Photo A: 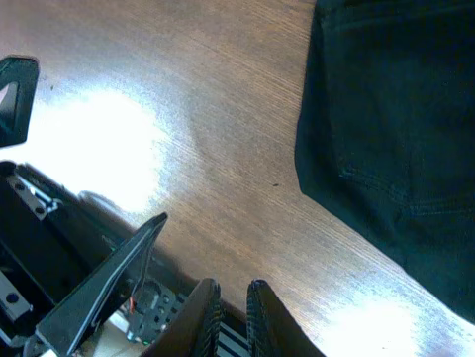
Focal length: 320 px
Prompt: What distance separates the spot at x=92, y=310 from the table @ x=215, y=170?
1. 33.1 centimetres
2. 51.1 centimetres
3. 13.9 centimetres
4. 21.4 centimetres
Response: 4.

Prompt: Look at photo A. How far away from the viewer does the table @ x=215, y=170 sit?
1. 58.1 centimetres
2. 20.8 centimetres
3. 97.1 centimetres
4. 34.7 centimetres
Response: 4.

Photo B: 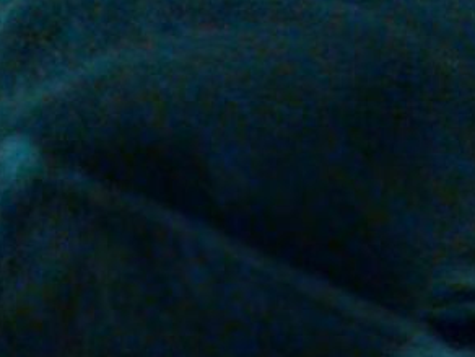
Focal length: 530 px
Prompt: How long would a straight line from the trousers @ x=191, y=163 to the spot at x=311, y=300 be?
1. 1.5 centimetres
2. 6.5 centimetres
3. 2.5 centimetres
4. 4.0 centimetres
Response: 2.

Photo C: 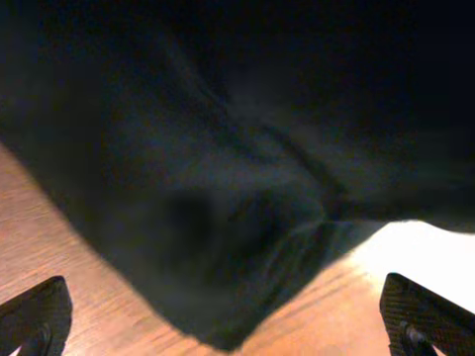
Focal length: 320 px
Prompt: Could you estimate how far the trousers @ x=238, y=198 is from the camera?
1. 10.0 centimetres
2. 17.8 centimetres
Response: 2.

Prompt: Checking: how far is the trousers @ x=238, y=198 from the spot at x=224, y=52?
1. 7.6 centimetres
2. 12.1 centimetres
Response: 1.

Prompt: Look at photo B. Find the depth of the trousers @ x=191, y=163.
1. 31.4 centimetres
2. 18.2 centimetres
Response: 2.

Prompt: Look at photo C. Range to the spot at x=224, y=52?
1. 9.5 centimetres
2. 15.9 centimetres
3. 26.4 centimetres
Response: 2.

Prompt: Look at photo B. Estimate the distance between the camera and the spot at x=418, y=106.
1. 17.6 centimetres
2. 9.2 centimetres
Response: 1.

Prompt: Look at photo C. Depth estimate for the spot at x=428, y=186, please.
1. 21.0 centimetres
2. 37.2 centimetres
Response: 1.

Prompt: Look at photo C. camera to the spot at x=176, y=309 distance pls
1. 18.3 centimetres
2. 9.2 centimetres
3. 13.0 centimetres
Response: 1.

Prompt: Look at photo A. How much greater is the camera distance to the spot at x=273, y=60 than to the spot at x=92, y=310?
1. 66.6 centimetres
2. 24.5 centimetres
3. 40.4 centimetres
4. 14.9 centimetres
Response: 4.

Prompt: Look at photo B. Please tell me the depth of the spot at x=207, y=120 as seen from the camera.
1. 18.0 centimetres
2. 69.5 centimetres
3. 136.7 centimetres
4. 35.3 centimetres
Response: 1.

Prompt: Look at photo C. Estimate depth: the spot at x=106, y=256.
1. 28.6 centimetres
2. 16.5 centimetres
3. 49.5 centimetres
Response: 2.

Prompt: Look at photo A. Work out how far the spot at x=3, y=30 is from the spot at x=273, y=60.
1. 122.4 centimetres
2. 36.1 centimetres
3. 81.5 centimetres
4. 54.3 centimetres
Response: 2.

